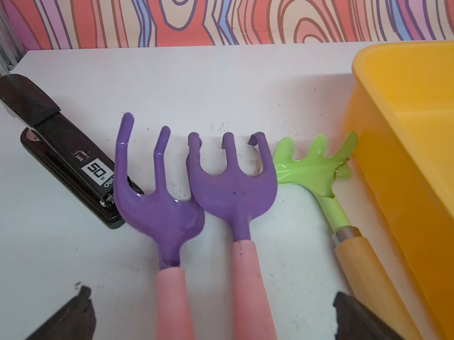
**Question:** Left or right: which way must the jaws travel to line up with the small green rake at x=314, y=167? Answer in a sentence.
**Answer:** To reach the small green rake at x=314, y=167, the hand has to go right.

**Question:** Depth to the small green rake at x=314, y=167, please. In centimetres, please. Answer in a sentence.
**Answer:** From the viewpoint of this photo, the small green rake at x=314, y=167 is 22.2 centimeters away.

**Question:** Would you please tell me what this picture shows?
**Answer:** It shows a stapler and several small hand tools lying on a white surface beside a yellow container.

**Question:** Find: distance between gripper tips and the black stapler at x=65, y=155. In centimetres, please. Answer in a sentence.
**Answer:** The black stapler at x=65, y=155 sits 15.2 centimeters from the gripper's fingertips.

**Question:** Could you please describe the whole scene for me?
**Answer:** On a white surface, a black stapler lies to the left of two purple fork-like tools with pink handles and a green hand rake with a wooden handle. A yellow container stands on the right, and a colorful swirling pattern runs along the back. Dark gripper tips are visible at the bottom edge.

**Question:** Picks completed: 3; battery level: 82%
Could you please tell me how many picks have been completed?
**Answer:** 3 picks have been completed.

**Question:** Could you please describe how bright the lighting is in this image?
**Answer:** Fairly bright and even

